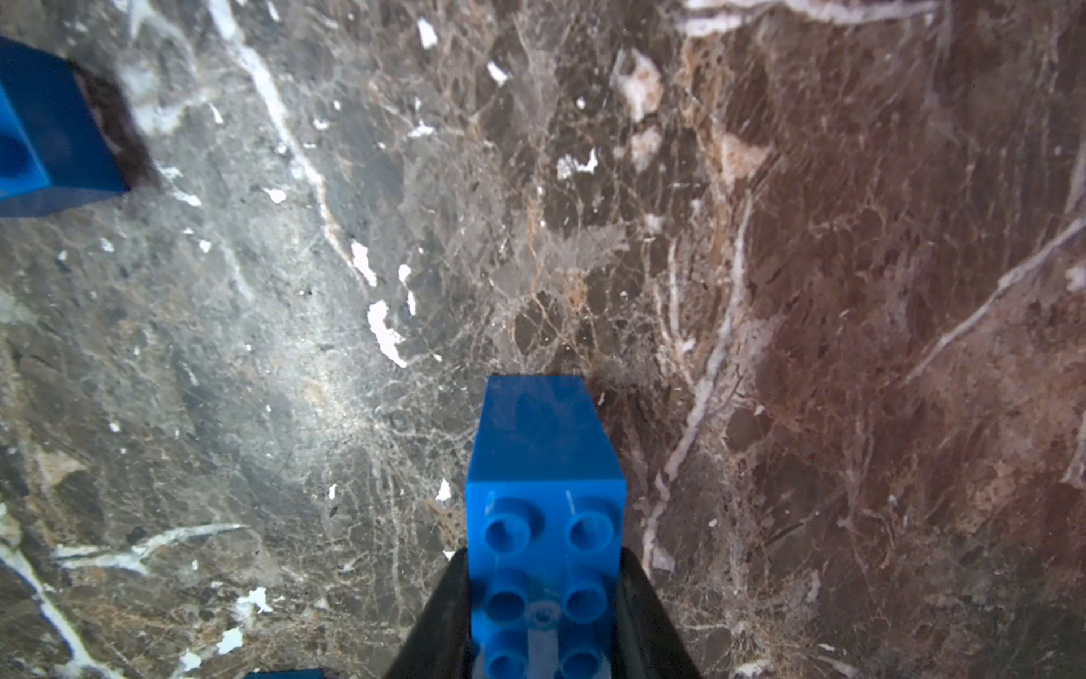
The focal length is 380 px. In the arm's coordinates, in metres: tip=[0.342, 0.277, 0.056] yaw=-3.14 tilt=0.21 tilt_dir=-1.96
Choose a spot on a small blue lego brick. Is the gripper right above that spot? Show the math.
Small blue lego brick: pixel (544, 496)
Where the gripper would land: (540, 565)
Error right in the picture ≈ 0.000 m
Error up in the picture ≈ 0.029 m
Picture right, in the arm's axes = (cos(yaw), sin(yaw)) = (cos(-3.14), sin(-3.14)) = (-1.000, -0.002)
Picture up, in the arm's axes = (-sin(yaw), cos(yaw)) = (0.002, -1.000)
Move = error right · picture right + error up · picture up = 0.000 · (-1.000, -0.002) + 0.029 · (0.002, -1.000) = (0.000, -0.029) m
New position = tip + move = (0.342, 0.277) + (0.000, -0.029) = (0.342, 0.248) m
Distance to move = √(0.000² + (-0.029)²) = 0.029 m
Lined up (within 0.02 m)? 0.029 ≥ 0.02, so no
